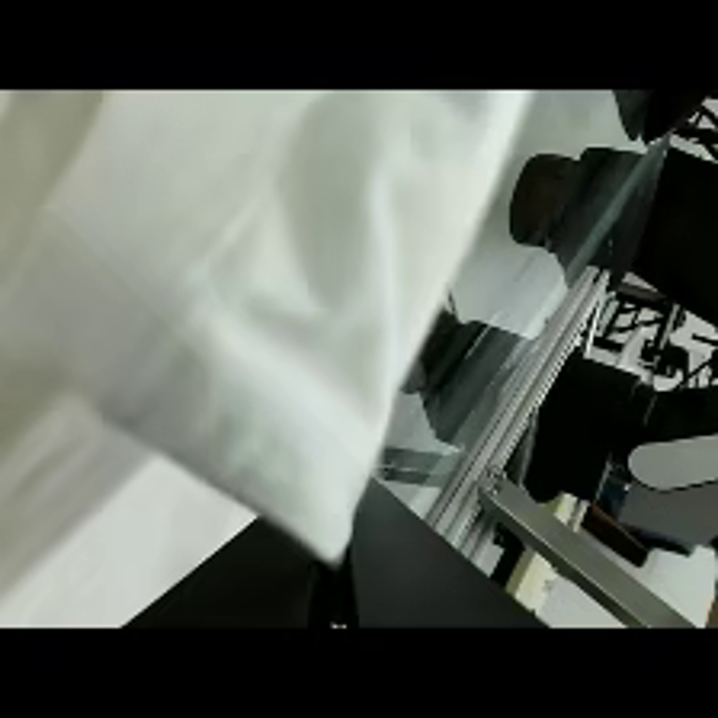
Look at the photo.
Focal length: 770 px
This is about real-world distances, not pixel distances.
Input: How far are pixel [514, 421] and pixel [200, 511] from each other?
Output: Estimated: 46.8 centimeters.
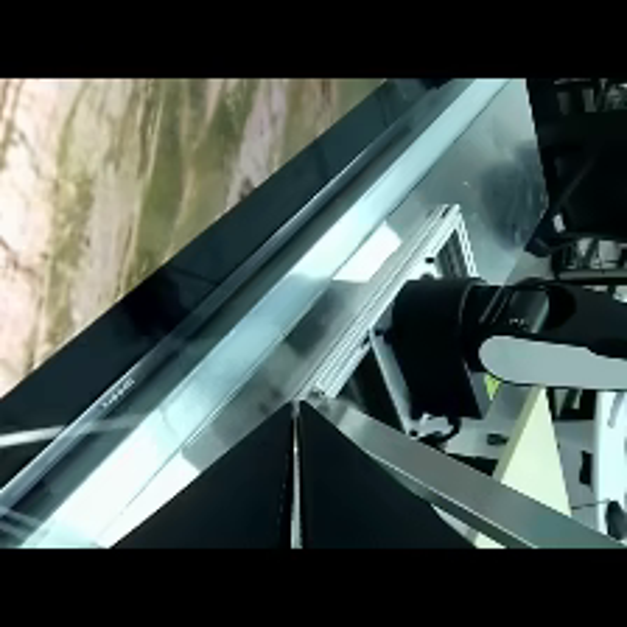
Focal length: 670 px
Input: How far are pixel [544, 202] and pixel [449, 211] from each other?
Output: Estimated: 37.7 centimeters.
